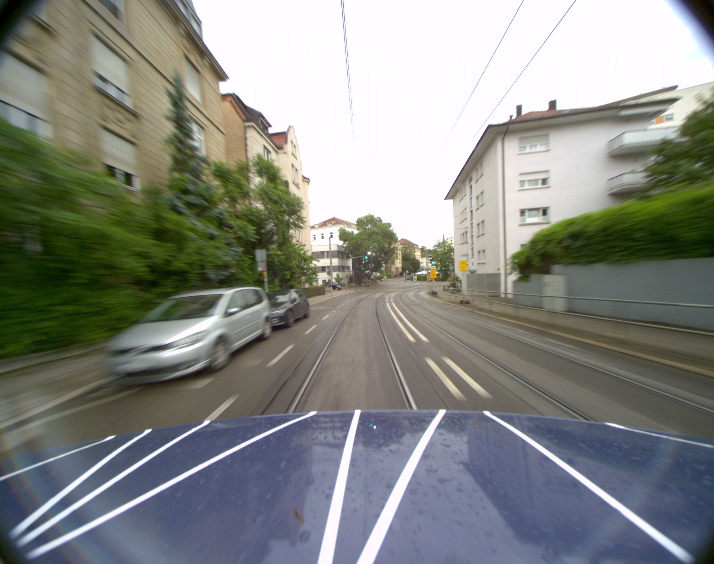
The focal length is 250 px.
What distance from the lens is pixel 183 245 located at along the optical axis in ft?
30.5

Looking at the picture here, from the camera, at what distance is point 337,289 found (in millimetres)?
46508

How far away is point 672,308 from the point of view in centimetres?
637

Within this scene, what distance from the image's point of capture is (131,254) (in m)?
6.86

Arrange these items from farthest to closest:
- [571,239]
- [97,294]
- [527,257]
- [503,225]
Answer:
[503,225] → [527,257] → [571,239] → [97,294]

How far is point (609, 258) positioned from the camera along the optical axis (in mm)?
7926

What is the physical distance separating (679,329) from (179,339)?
11.3 meters

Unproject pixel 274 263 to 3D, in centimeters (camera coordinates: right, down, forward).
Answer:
(-569, -146, 1705)

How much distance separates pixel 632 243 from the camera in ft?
23.8

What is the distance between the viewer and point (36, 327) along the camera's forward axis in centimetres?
551

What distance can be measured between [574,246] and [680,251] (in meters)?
3.25

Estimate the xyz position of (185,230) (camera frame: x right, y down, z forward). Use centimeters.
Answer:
(-692, -217, 1002)

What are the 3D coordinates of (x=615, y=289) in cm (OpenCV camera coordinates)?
(801, 14, 781)

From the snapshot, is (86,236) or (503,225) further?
(503,225)

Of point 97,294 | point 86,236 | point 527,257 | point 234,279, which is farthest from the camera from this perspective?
point 234,279

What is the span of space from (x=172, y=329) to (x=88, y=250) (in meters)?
3.59

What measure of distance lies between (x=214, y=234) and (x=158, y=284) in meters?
3.89

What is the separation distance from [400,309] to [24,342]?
44.9 feet

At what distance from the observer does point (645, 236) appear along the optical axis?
694 cm

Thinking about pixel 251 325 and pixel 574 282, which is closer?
pixel 251 325

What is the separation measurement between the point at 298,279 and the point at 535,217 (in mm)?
23953

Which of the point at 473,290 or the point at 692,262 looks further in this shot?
the point at 473,290

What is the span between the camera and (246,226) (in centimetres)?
1243
